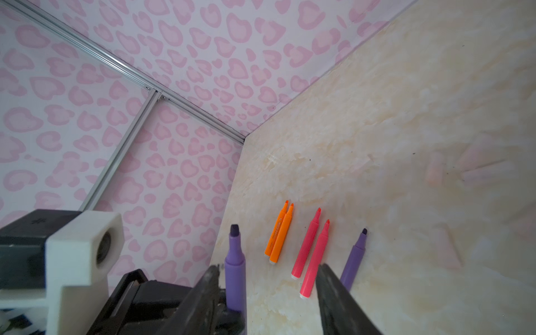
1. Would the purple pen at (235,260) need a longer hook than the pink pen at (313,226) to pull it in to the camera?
no
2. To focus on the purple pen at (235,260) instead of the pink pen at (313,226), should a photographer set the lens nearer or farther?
nearer
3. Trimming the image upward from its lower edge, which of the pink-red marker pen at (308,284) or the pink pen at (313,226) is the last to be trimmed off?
the pink pen
